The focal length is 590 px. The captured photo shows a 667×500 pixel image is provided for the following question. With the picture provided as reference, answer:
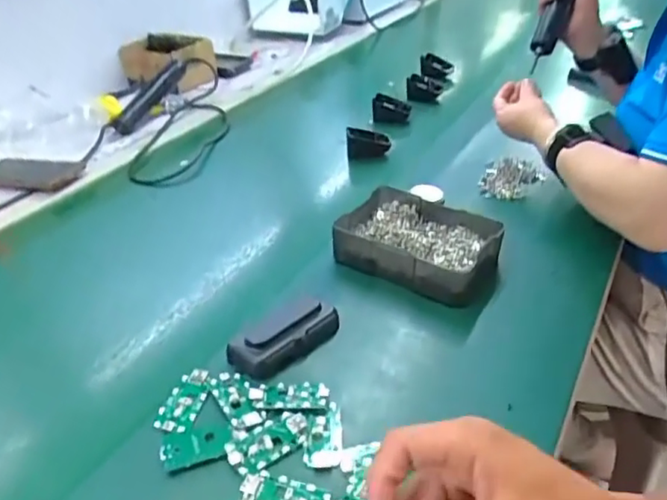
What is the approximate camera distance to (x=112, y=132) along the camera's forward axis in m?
1.015

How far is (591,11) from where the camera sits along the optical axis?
0.905 metres

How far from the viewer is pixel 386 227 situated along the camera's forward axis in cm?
68.0

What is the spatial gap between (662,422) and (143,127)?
0.925 m

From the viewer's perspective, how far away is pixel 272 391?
49.9 centimetres

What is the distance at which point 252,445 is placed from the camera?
0.451 m

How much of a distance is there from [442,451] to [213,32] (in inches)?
61.71

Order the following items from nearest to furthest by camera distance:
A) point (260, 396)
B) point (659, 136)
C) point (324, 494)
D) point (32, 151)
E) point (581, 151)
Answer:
point (324, 494)
point (260, 396)
point (659, 136)
point (581, 151)
point (32, 151)

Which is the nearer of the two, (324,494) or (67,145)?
(324,494)

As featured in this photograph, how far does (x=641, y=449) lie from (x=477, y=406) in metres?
0.565

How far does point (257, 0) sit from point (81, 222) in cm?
88.0

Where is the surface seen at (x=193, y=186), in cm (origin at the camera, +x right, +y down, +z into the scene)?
(-22.0, -9.9, 92.5)

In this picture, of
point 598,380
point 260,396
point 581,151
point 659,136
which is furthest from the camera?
point 598,380

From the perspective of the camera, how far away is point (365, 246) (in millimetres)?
620

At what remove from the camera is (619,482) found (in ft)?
3.135

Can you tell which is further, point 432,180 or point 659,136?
point 432,180

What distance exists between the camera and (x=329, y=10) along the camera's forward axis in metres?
1.559

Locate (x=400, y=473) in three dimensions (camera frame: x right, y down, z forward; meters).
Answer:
(0.032, 0.106, 0.280)

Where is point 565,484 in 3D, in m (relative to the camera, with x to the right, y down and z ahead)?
(0.108, 0.110, 0.275)

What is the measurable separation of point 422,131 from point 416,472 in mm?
806

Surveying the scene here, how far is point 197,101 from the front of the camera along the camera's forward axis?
1105mm

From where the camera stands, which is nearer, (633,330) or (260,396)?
(260,396)

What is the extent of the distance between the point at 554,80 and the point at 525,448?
1.064 metres
